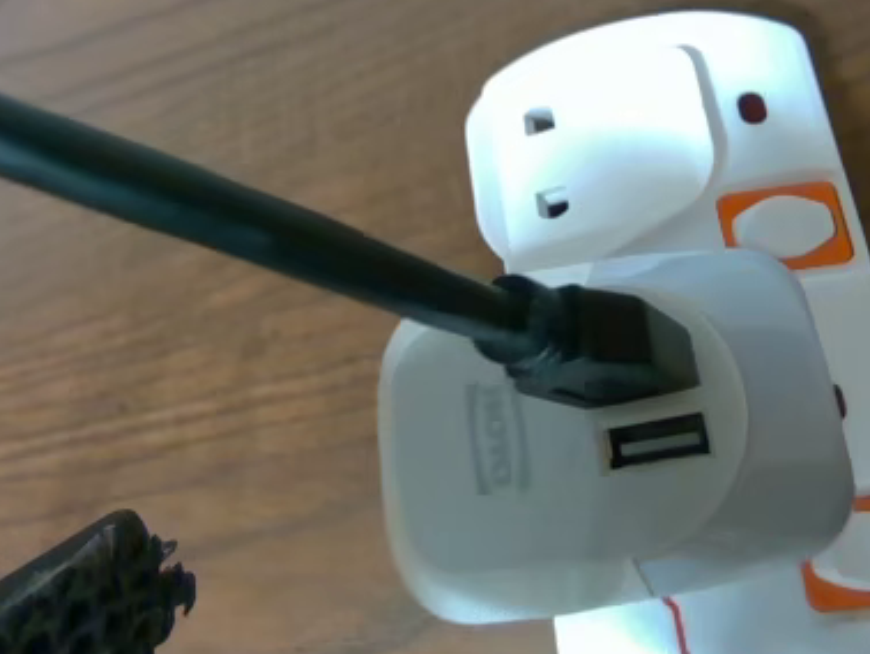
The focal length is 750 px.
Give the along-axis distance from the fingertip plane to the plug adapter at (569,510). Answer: About 0.2in.
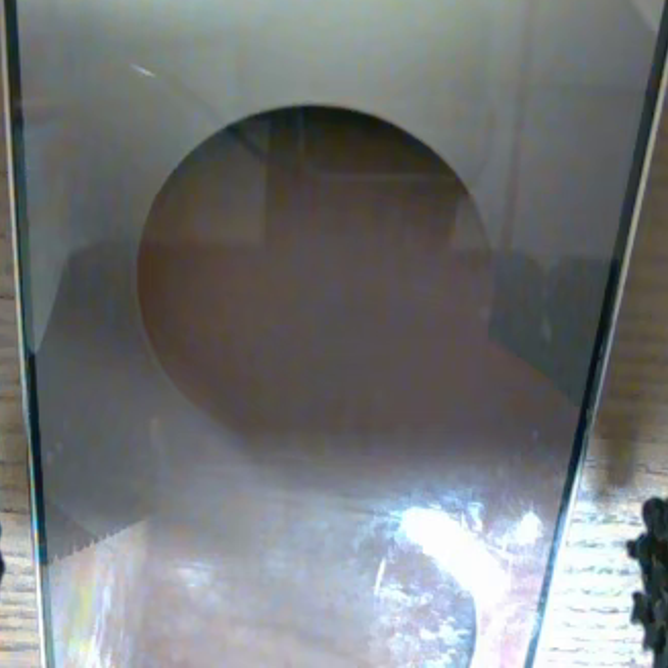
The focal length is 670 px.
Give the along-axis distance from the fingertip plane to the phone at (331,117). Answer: About 0.5in.
